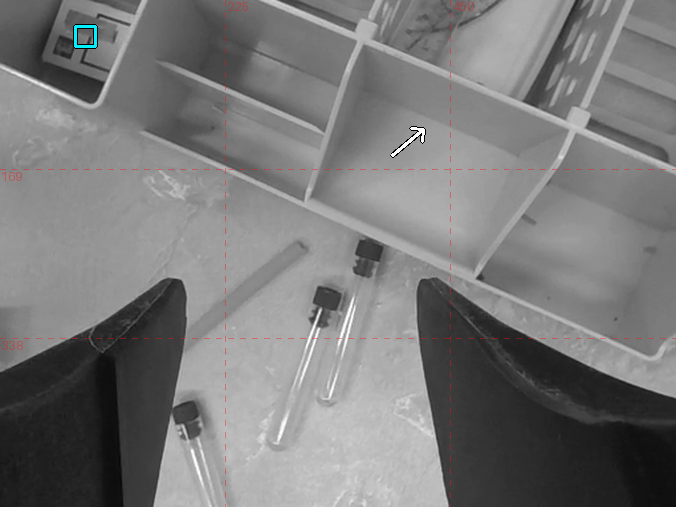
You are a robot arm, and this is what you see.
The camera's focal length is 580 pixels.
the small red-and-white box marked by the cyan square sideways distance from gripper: 109 mm to the left
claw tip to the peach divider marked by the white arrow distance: 139 mm
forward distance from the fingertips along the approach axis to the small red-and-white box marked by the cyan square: 173 mm
